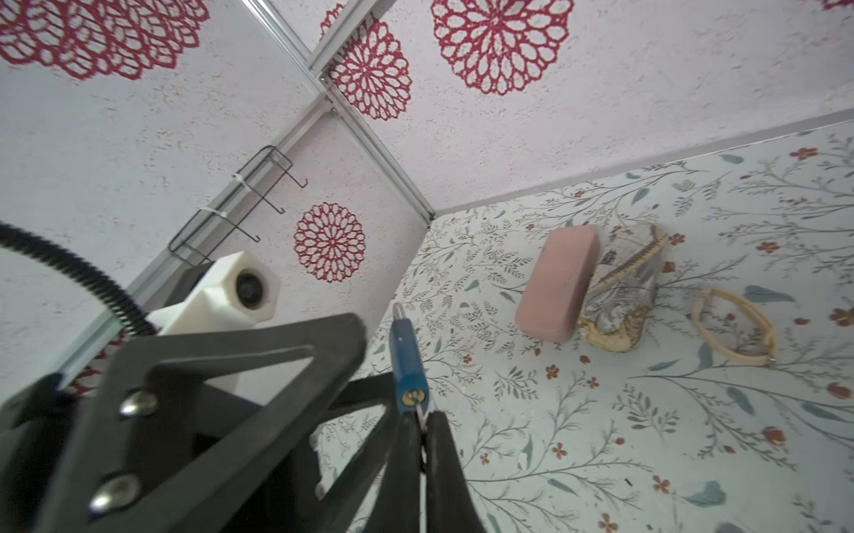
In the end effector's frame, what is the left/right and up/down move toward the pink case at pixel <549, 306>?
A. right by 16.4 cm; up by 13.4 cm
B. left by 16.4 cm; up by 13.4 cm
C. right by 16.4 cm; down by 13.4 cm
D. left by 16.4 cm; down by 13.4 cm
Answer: C
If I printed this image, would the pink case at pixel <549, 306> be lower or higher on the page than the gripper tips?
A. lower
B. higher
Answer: B
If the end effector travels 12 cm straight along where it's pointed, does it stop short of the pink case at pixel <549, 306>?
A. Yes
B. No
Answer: A
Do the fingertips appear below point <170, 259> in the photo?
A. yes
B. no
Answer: A
